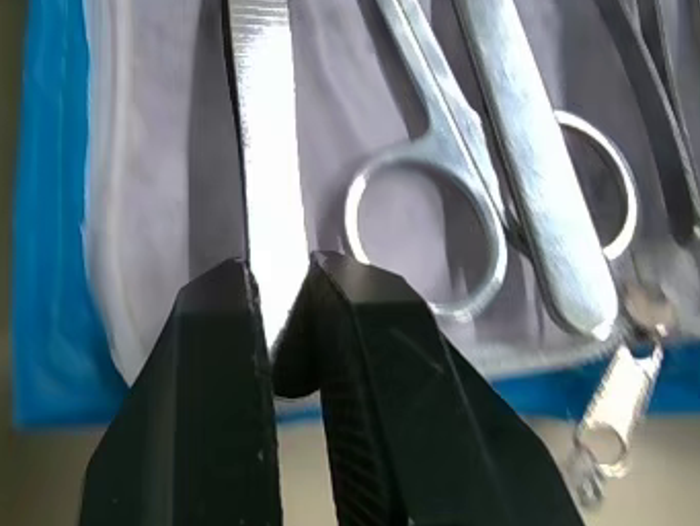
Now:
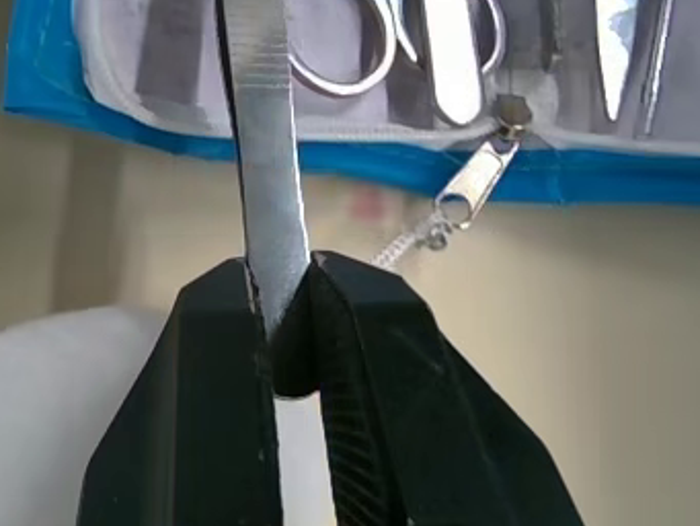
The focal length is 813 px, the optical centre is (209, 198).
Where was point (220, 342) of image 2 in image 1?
on the gripper
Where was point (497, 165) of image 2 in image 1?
[643, 379]
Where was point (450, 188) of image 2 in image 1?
[592, 414]
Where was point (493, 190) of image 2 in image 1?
[644, 412]
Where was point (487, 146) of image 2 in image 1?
[624, 353]
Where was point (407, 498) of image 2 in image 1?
on the gripper
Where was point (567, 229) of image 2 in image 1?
out of view
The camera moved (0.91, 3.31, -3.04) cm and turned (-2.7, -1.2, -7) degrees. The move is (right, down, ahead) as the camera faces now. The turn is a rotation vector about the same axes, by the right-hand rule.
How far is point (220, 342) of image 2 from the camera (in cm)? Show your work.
In image 1: it moves with the camera, so can't triangulate
Depth ~ 7.6 cm
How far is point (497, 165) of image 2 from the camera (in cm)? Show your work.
In image 1: (643, 379)
Lens distortion: small
Without the rotation = (643, 379) rotated by (2.7, 1.2, 7) degrees = (637, 393)
Shift in y = 393 - 165 = 228 px
Pixels from centre = 393 - 198 = 195 px
Depth = (focal length * move down - pixels from centre * move ahead) / shift = (813 * 3.31 - 195 * (-3.04)) / 228 = (2691.03 - (-592.8)) / 228 = 3283.83 / 228 = 14.4 cm
